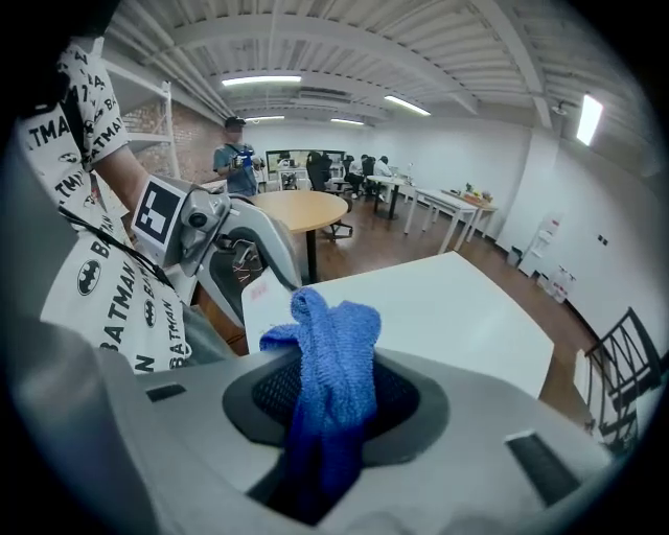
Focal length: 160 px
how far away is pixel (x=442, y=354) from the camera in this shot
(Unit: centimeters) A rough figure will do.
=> Approx. 29 centimeters.
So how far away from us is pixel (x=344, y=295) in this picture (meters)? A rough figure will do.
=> Approx. 0.43 meters.
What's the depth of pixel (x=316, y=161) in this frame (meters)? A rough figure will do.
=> Approx. 1.90 meters.
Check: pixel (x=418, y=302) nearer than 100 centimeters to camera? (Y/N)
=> Y.
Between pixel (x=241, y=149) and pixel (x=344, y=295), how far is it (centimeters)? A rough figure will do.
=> Approx. 177 centimeters.
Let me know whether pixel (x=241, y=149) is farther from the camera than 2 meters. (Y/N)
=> N.
